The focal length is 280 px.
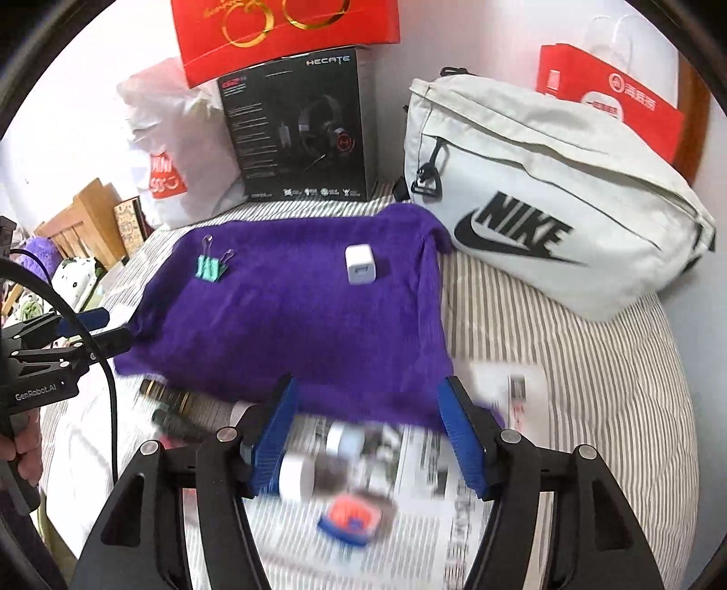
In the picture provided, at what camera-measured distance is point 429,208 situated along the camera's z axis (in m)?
0.292

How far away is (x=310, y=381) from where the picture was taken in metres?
0.219

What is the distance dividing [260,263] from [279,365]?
147mm

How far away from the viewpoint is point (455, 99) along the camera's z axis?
21.1cm

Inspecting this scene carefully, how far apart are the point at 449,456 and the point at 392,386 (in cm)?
6.9

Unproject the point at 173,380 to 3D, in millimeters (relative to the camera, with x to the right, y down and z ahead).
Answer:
(-189, 69, 215)

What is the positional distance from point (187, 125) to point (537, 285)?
49.9 cm

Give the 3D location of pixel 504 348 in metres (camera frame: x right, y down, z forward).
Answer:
(0.121, 0.036, 0.230)

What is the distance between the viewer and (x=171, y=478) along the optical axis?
57 mm

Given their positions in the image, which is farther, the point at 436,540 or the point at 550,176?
the point at 550,176

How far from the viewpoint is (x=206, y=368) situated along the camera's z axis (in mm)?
230

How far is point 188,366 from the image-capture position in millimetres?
230

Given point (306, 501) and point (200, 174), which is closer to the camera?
point (306, 501)

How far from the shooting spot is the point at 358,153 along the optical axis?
1.104 ft

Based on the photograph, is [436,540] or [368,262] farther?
[368,262]

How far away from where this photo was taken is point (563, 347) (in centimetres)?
22.4

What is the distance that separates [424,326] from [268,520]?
19.4 cm
